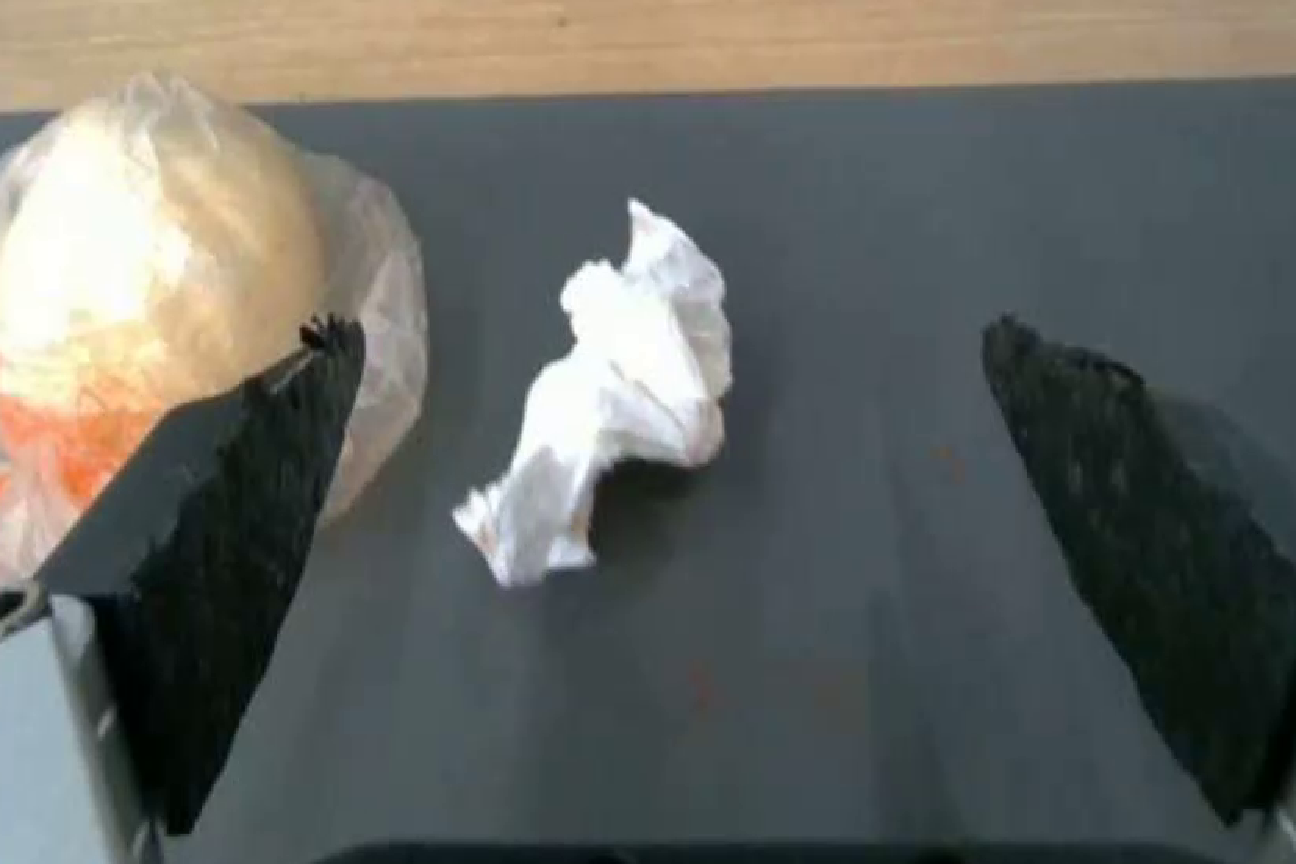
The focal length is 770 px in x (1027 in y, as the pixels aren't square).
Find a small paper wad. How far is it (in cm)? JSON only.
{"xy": [610, 388], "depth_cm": 14.6}
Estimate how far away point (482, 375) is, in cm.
19.0
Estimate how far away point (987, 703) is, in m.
0.136
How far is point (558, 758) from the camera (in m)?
0.139
